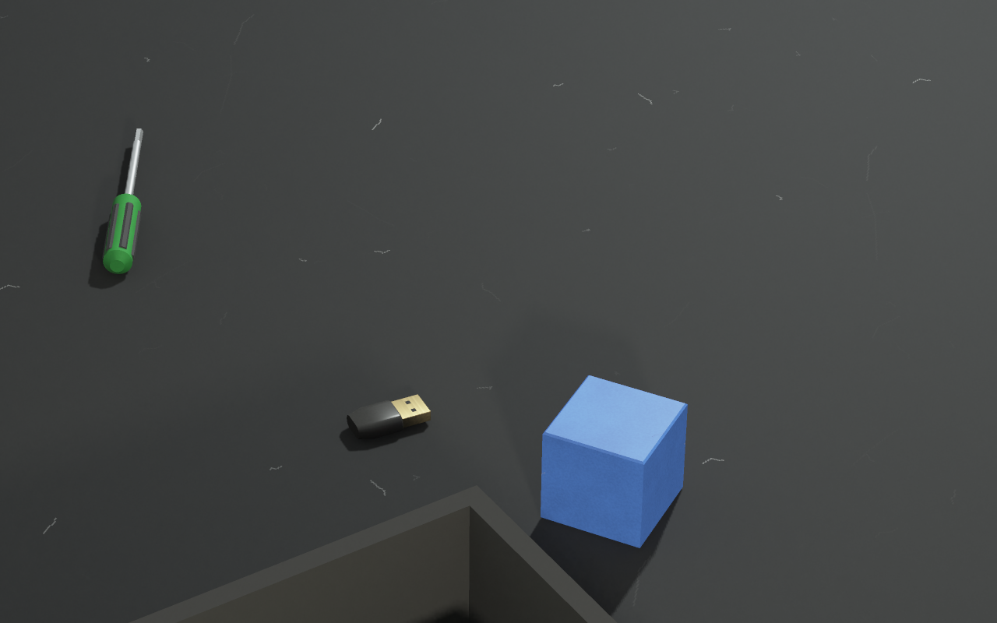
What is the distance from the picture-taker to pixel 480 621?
1016 millimetres

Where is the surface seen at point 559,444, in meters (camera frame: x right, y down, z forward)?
(0.022, 0.047, 1.085)

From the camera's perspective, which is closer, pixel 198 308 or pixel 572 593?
pixel 572 593

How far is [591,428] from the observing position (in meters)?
1.088

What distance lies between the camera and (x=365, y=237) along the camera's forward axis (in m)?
1.257

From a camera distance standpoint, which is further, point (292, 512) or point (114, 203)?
point (114, 203)

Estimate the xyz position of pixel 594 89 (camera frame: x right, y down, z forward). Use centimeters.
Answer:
(4.3, -9.9, 135.5)

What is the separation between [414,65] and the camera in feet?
4.498

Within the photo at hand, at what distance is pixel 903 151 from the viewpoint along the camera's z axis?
1.316m

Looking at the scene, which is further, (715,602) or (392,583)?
(715,602)

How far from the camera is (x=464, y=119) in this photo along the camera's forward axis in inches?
52.50

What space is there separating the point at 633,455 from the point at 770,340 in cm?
14.4

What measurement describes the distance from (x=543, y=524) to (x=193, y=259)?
0.219 metres

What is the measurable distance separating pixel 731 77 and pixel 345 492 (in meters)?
0.339

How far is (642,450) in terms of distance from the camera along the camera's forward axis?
1078 millimetres

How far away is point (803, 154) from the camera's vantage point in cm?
131.3

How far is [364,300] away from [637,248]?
117 millimetres
